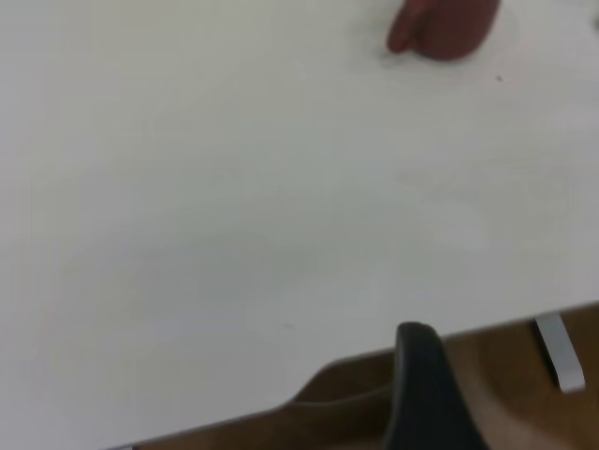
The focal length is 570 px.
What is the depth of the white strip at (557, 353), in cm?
130.0
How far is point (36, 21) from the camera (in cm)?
58.7
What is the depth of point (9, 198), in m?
0.503
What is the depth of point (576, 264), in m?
0.520
